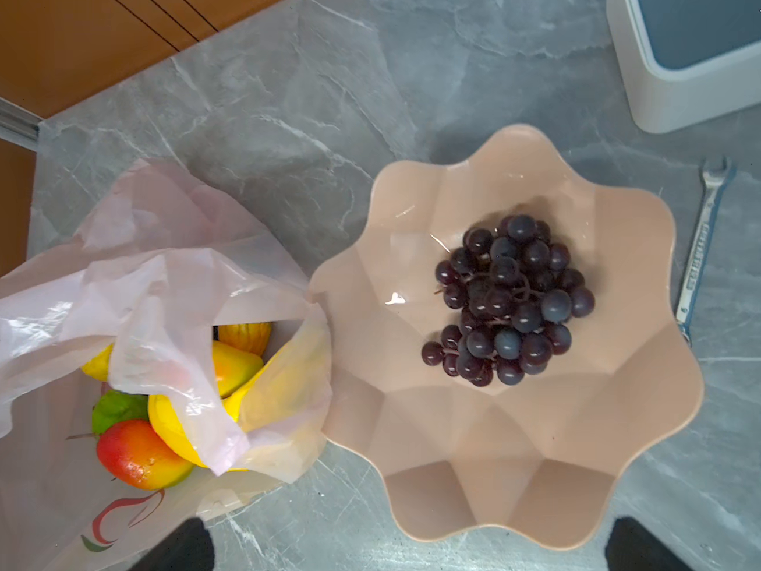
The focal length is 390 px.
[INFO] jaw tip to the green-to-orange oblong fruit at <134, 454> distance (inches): 14
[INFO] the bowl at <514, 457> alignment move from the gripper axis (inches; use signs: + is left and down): [-3, 5]
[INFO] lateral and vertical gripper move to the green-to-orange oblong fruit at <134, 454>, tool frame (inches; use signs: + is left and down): [10, 7]
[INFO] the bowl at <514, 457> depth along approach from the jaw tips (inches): 5
